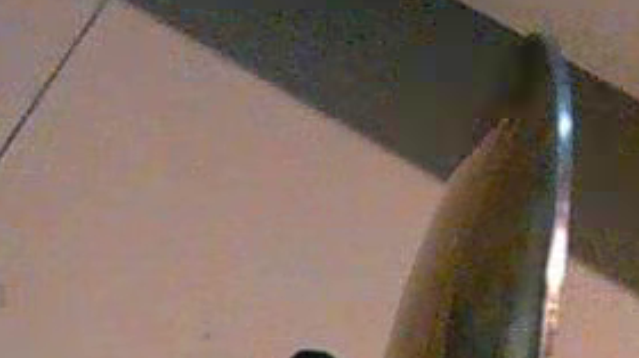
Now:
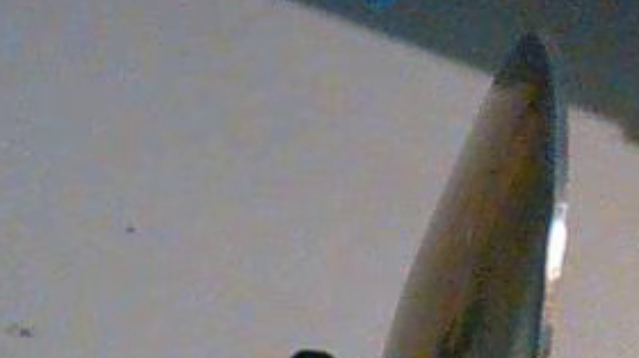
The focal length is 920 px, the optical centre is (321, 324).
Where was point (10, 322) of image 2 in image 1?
out of view
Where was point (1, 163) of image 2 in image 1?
[102, 253]
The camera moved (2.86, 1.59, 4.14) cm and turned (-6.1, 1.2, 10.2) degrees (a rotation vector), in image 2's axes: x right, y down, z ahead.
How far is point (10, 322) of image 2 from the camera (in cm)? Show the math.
Same point in image 1: out of view, so can't triangulate
Depth by eye ≈ 60.8 cm
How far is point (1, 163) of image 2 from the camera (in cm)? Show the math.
Same point in image 1: (102, 253)
Lens distortion: small
Corrected for the turn = (102, 253) rotated by (6.1, -1.2, -10.2) degrees = (61, 196)
Shift in x = 61 − 1 = 60 px
Pixels from centre = 61 − 321 = -260 px
Depth = (focal length × move right − pixels from centre × move ahead) ÷ shift = (920 × 2.86 − (-260) × 4.14) ÷ 60 = (2631.2 − (-1076.4)) ÷ 60 = 3707.6 ÷ 60 = 61.8 cm
